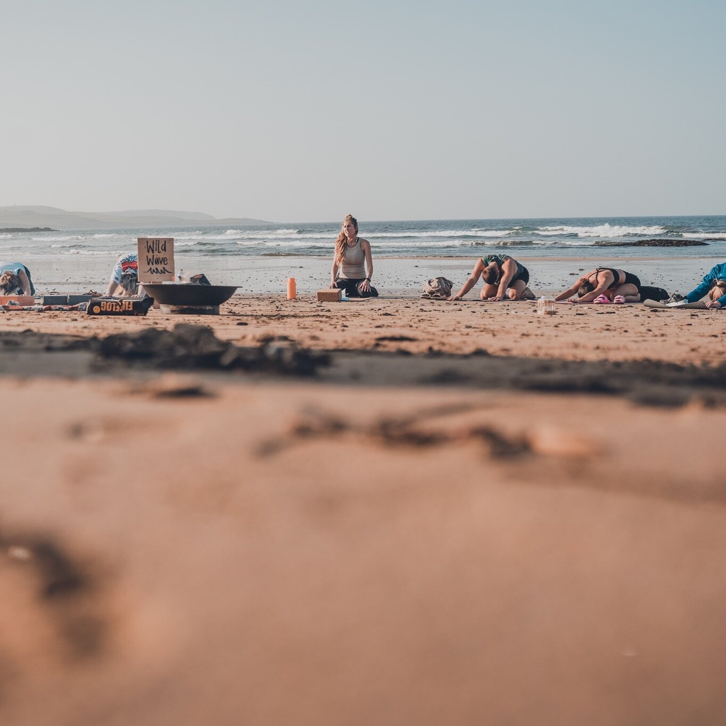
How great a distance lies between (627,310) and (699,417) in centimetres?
653

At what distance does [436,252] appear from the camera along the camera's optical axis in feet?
87.1

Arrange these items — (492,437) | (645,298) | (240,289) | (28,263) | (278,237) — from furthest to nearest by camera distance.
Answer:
(278,237), (28,263), (240,289), (645,298), (492,437)

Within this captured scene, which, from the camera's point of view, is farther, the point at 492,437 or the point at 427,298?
the point at 427,298

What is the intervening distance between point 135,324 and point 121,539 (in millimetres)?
4889

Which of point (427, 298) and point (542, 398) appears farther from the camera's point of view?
point (427, 298)

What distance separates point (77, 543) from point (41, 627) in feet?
0.89

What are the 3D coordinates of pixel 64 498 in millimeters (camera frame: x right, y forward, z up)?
(-791, 1952, -360)

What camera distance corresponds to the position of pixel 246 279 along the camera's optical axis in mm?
14812

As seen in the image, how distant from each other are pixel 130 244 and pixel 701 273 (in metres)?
34.2

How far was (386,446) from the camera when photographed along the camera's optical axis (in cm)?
222

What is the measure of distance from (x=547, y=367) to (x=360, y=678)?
244 centimetres

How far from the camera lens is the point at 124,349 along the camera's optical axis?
395 centimetres

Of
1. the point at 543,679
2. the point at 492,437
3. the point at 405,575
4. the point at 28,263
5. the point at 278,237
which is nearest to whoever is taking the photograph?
the point at 543,679

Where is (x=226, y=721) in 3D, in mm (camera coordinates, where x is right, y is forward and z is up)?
(-231, 1251, -608)

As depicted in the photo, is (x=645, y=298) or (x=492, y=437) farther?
(x=645, y=298)

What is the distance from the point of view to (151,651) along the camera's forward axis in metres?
1.42

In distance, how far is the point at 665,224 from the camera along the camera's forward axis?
76688 mm

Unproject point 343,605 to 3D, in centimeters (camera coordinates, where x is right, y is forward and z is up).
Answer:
(-4, 150, -49)

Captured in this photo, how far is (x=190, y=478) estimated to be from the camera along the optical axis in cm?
204

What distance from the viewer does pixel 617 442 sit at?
2.20 m

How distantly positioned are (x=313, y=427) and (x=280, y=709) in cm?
118

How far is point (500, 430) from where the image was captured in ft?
7.59
